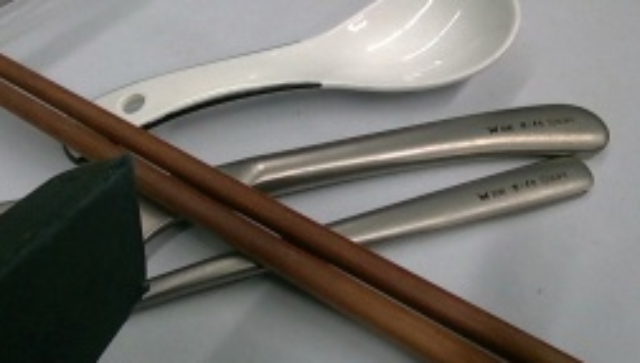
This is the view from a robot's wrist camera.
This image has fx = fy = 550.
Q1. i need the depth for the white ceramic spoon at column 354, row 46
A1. 16 cm

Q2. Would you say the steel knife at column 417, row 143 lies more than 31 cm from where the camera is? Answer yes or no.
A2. No

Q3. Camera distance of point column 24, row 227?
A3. 7 cm

